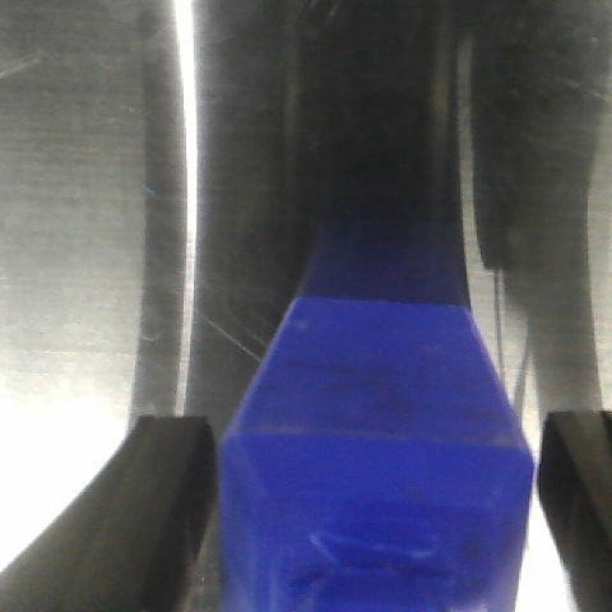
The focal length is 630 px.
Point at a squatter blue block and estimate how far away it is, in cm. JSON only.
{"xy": [379, 464], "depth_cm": 8.9}
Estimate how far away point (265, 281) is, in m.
0.158
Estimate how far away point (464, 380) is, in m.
0.108
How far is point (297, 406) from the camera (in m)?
0.097
